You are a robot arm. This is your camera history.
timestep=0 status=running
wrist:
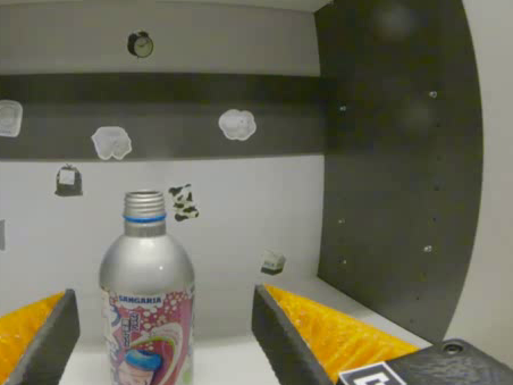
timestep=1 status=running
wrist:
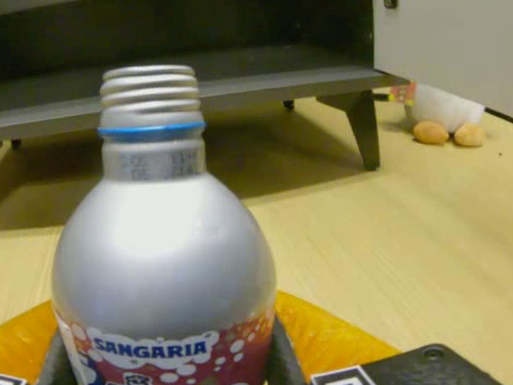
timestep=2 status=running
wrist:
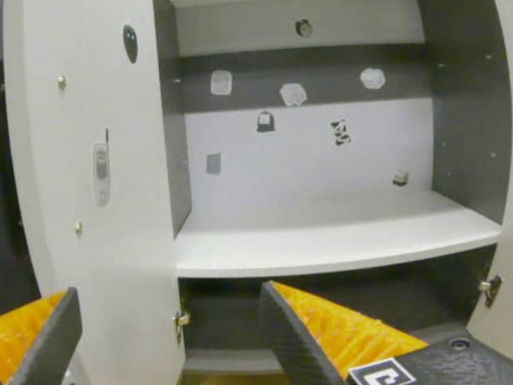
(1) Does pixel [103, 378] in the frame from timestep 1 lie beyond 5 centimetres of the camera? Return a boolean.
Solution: true
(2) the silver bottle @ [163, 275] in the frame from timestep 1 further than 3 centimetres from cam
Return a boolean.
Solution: true
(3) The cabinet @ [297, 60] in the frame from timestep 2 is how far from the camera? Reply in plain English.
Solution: Looking through the camera, the cabinet @ [297, 60] in the frame from timestep 2 is about 61.7 centimetres away.
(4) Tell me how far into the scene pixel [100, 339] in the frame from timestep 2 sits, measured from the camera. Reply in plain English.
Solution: Pixel [100, 339] in the frame from timestep 2 has a depth from the camera of 21.4 centimetres.
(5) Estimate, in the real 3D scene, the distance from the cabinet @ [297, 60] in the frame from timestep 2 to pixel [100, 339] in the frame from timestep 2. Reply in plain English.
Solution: The straight-line distance between the cabinet @ [297, 60] in the frame from timestep 2 and pixel [100, 339] in the frame from timestep 2 is 58.6 centimetres.
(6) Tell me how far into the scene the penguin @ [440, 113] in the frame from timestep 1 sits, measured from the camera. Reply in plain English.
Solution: From the lens, the penguin @ [440, 113] in the frame from timestep 1 is about 42.6 centimetres away.
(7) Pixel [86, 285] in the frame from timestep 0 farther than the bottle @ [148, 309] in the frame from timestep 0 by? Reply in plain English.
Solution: From the viewpoint, pixel [86, 285] in the frame from timestep 0 is farther than the bottle @ [148, 309] in the frame from timestep 0 by approximately 22.3 centimetres.
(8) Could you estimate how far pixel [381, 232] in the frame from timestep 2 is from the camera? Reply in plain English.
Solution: From where the picture was taken, pixel [381, 232] in the frame from timestep 2 is about 51.4 centimetres away.
